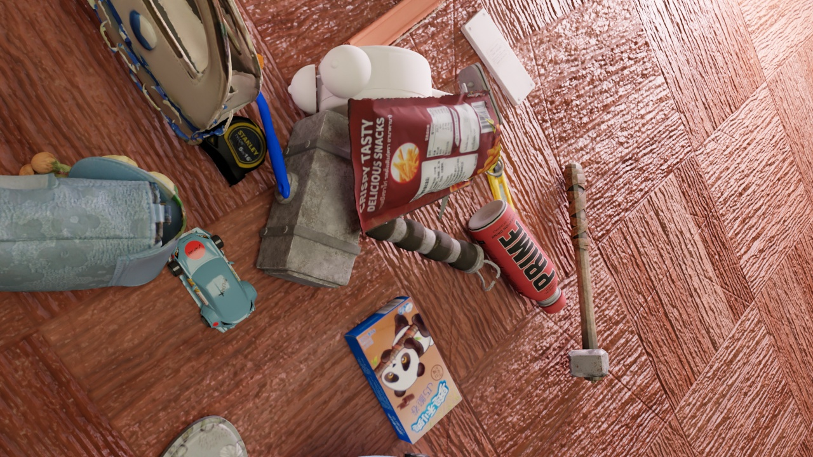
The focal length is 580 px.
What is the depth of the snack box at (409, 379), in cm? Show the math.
Opposite edges: (375, 312), (435, 424)
Physical size: about 15.1 cm
Apparent size = sqrt((435 - 375)^2 + (424 - 312)^2) = 127 px
Distance = focal length * physical size / apparent size = 580 * 15.1 / 127 = 69.0 cm
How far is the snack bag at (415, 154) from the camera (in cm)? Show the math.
Opposite edges: (351, 154), (500, 154)
Physical size: about 15.7 cm
Apparent size = 500 - 351 = 149 px
Distance = focal length * physical size / apparent size = 580 * 15.7 / 149 = 61.1 cm
